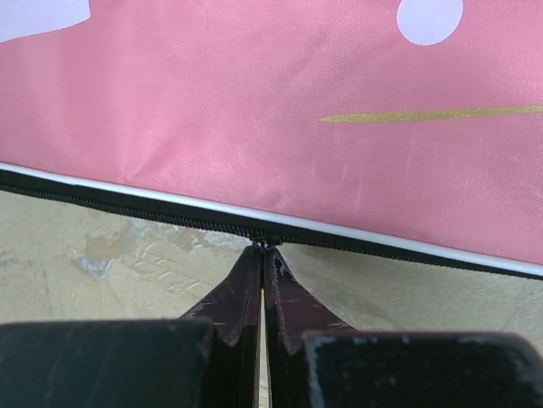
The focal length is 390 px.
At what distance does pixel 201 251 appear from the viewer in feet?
0.609

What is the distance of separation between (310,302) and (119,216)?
0.137m

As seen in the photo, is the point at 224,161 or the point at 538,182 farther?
the point at 224,161

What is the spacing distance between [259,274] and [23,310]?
7.89 inches

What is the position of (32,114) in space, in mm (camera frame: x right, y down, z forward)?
(-118, -44, 190)

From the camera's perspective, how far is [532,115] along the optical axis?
130 mm

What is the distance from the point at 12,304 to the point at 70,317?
46 mm

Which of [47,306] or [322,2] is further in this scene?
[47,306]

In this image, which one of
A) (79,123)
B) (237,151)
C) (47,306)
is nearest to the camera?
(237,151)

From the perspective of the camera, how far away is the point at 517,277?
0.145 metres

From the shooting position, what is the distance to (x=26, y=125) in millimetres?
192

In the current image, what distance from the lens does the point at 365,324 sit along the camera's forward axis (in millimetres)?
168

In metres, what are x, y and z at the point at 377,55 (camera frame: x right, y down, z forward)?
(0.038, -0.054, 0.142)

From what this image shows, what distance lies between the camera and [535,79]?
0.422 feet

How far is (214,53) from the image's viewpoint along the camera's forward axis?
0.161m

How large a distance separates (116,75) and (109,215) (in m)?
0.069

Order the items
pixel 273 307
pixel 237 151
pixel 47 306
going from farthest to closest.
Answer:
pixel 47 306
pixel 237 151
pixel 273 307

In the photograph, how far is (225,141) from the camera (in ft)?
0.538

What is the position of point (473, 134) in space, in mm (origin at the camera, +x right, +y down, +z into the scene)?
(70, -24, 137)

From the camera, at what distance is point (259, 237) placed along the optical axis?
0.152 metres

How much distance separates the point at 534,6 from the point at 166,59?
135mm

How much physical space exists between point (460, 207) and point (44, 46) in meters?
0.196
